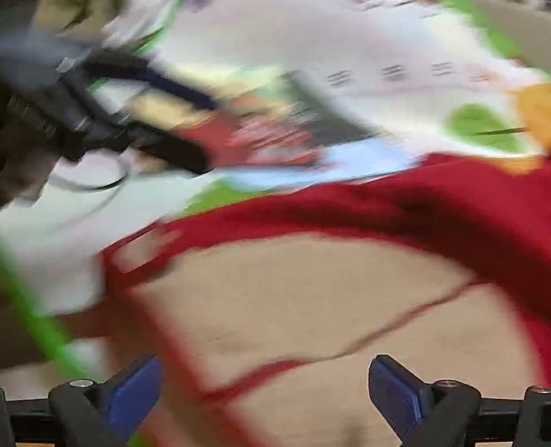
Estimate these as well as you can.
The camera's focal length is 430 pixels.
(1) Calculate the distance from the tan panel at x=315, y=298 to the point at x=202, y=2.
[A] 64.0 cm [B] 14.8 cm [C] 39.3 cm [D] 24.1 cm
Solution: [A]
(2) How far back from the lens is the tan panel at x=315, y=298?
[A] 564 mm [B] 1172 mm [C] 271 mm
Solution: [C]
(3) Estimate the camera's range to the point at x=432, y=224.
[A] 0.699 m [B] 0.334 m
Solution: [B]
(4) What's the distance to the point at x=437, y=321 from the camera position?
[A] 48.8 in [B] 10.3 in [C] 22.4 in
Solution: [B]
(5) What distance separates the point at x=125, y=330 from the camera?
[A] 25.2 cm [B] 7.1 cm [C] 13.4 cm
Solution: [A]
